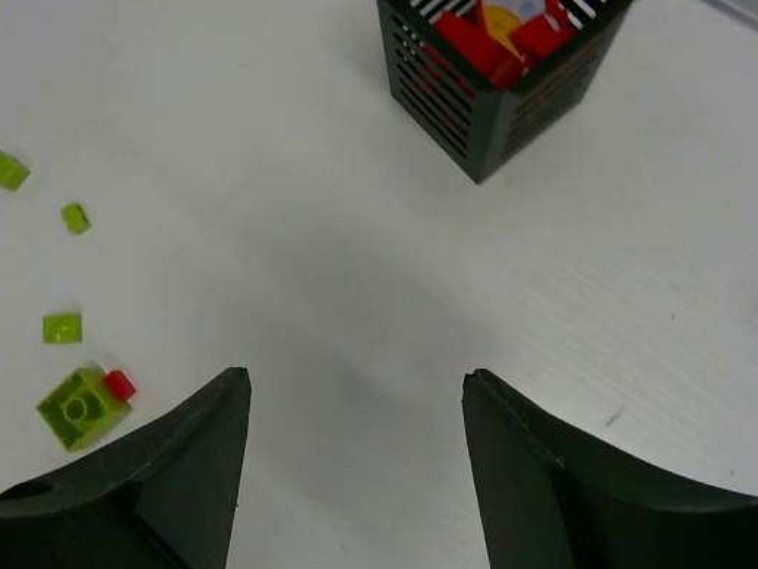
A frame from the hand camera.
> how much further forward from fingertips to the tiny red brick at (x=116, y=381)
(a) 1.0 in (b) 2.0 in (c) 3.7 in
c
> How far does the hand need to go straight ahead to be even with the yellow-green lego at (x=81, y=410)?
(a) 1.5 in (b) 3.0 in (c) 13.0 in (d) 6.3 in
b
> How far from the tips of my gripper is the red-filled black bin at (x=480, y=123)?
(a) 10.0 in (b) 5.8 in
b
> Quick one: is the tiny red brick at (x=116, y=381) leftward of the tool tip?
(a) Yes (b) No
a
